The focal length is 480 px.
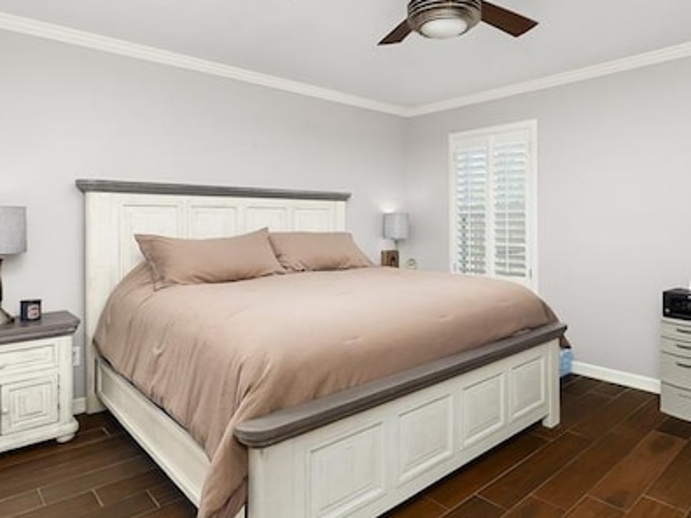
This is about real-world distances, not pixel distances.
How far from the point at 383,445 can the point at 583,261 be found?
8.96 feet

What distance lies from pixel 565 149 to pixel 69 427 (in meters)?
4.16

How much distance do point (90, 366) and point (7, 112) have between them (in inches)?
68.7

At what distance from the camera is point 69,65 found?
11.2 ft

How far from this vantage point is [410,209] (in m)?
5.46

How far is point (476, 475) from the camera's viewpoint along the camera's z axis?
2526 mm

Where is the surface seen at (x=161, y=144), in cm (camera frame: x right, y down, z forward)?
(-140, -90, 384)

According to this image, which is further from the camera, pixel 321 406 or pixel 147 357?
pixel 147 357

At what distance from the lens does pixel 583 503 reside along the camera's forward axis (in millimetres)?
2224

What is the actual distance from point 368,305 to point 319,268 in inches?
65.6

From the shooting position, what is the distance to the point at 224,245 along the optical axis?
138 inches

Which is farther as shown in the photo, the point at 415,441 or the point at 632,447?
the point at 632,447

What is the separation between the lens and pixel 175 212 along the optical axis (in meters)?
3.84

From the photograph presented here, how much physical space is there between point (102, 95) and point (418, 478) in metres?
3.29

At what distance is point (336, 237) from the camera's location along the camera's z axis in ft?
14.1

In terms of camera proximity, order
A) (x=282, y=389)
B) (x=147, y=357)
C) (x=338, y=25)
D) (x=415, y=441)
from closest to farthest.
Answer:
(x=282, y=389), (x=415, y=441), (x=147, y=357), (x=338, y=25)

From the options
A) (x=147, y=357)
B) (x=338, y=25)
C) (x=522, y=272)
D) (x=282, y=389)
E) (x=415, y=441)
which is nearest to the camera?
(x=282, y=389)

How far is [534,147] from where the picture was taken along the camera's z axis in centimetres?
416

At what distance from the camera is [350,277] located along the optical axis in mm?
3510

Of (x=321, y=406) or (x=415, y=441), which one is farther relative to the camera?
(x=415, y=441)

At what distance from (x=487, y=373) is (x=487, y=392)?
11 cm

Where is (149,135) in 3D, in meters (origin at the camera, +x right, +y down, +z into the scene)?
(-1.47, -0.95, 3.78)

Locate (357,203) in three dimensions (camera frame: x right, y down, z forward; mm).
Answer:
(155, -601, 5080)
